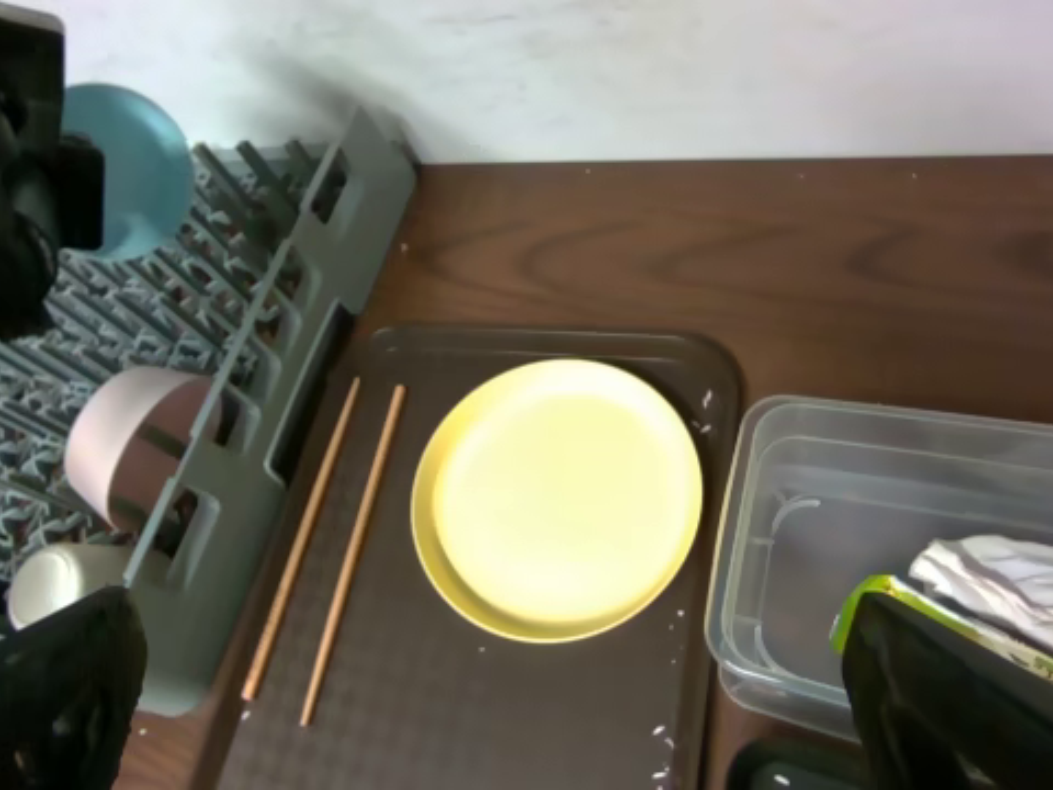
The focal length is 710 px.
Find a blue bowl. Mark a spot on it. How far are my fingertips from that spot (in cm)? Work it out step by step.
Where the fingertips would meet: pixel (483, 653), depth ≈ 9.5 cm
Blue bowl: pixel (112, 117), depth ≈ 45.3 cm
Forward = object depth - fingertip depth = 45.3 - 9.5 = 35.8 cm
Right of the fingertips ≈ -23.8 cm
Down from the fingertips ≈ -21.1 cm
Total distance = sqrt(forward^2 + right^2 + down^2) = sqrt(35.8^2 + (-23.8)^2 + (-21.1)^2) = 47.9 cm
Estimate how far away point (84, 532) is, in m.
0.554
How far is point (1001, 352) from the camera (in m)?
0.418
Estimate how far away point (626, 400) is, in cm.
47.4
